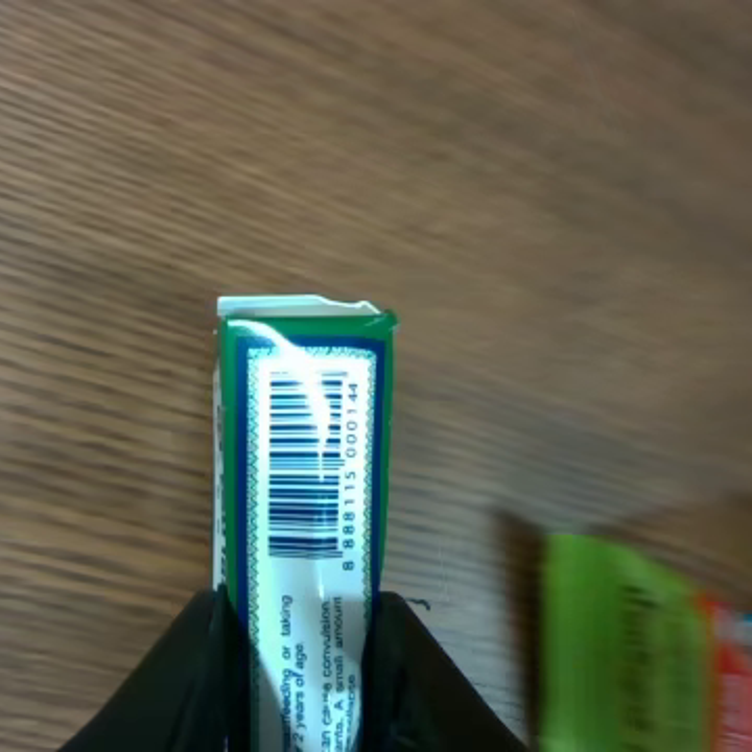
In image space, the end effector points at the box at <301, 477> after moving up.
